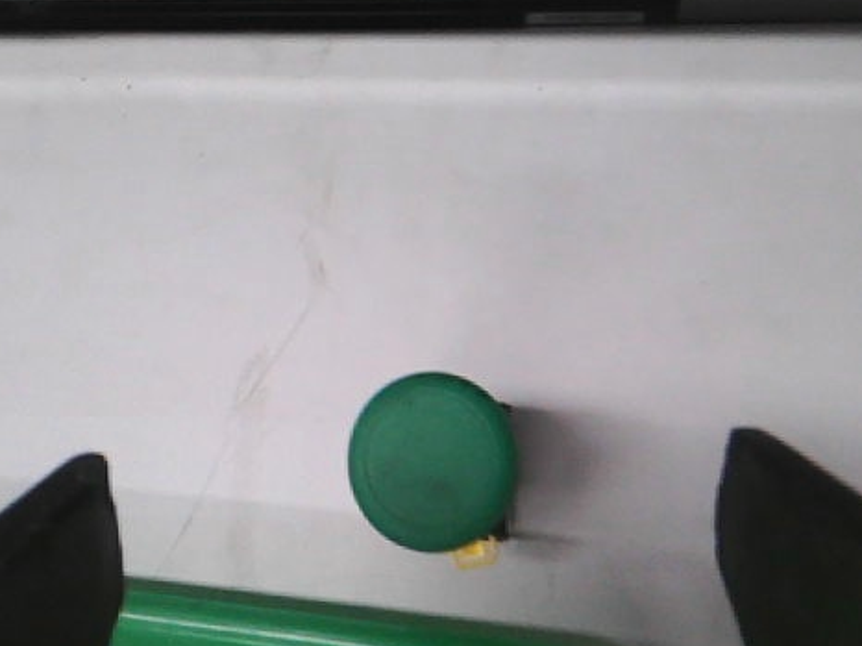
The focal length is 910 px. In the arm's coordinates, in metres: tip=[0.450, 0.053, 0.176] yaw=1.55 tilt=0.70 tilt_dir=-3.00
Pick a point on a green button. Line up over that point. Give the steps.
Green button: at (433, 454)
Spot straight below the gripper: (483, 537)
Gap right in the image ≈ -0.010 m
Gap up in the image ≈ 0.017 m
Image right, in the arm's axes = (cos(yaw), sin(yaw)) = (cos(1.55), sin(1.55)) = (0.021, 1.000)
Image up, in the arm's axes = (-sin(yaw), cos(yaw)) = (-1.000, 0.021)
Move = gap right * image right + gap up * image up = -0.010 * (0.021, 1.000) + 0.017 * (-1.000, 0.021) = (-0.017, -0.010) m
New position = tip + move = (0.450, 0.053) + (-0.017, -0.010) = (0.433, 0.043) m
Length of the move = sqrt((-0.017)^2 + (-0.010)^2) = 0.01972 m
Lined up to begin with (within 0.02 m)? 0.01972 < 0.02, so yes
